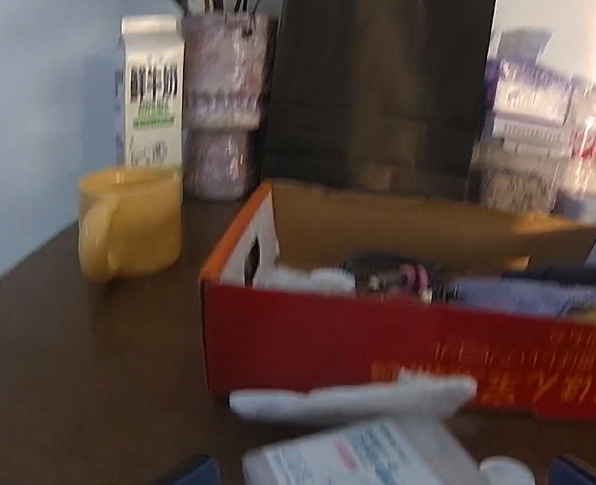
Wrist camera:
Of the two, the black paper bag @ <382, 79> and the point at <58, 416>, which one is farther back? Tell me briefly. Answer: Farther: the black paper bag @ <382, 79>
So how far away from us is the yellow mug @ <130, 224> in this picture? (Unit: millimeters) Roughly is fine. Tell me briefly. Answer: Roughly 419 millimetres from the viewpoint.
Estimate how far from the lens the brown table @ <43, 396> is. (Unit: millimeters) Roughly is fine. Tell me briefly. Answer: I'd estimate 277 millimetres.
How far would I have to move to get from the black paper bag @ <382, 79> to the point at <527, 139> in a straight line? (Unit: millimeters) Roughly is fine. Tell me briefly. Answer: Approximately 190 millimetres.
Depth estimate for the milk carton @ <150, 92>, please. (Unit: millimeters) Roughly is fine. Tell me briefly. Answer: That's 577 millimetres.
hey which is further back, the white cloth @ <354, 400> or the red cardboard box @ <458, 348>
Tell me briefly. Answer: The red cardboard box is the farther one.
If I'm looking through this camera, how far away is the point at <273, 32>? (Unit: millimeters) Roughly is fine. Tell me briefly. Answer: Looks like 622 millimetres.
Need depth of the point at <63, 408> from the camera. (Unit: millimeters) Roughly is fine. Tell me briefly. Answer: Around 268 millimetres.
